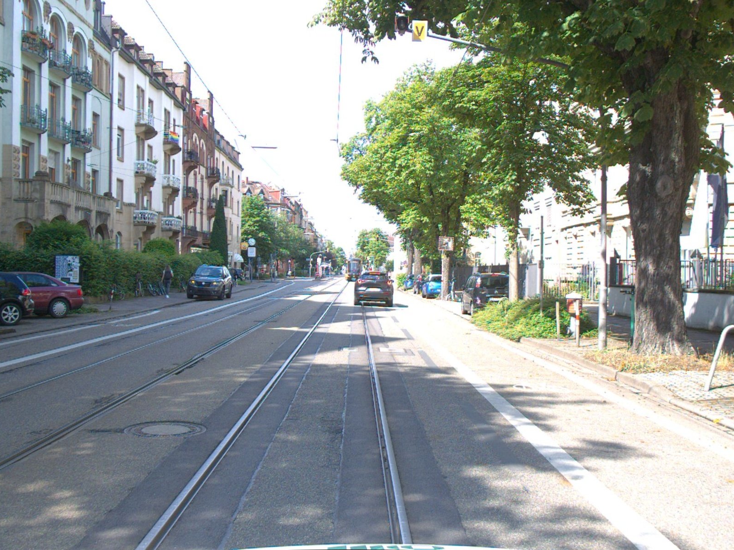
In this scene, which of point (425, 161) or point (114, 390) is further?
point (425, 161)

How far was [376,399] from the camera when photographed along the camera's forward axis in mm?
9160

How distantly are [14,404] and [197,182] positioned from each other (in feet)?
233

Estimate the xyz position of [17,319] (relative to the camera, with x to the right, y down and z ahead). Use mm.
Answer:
(-9644, 1172, 20188)

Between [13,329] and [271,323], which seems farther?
[271,323]

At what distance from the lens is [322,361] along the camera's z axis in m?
12.8

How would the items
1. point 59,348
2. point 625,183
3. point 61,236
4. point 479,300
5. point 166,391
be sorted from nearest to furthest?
point 166,391 → point 625,183 → point 59,348 → point 479,300 → point 61,236

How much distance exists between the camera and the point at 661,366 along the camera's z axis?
38.6ft

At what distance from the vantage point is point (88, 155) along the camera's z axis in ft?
145

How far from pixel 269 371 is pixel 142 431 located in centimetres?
430

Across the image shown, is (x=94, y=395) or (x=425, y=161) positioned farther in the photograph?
(x=425, y=161)

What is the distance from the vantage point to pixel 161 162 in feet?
203

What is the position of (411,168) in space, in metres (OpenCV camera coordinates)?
(2.39, -5.46, 39.88)

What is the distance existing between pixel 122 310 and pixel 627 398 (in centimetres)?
2104

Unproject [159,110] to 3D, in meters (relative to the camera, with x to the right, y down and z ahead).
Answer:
(-17.30, -13.14, 61.41)

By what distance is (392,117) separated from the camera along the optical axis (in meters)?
40.1

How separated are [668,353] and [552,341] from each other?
15.3 ft

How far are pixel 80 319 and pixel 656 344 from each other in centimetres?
1727

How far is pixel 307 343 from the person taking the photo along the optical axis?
1598 centimetres

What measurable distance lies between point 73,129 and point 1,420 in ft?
129

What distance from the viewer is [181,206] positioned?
6910 cm

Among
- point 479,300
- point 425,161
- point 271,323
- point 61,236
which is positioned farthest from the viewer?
point 425,161

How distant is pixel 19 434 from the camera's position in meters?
6.87
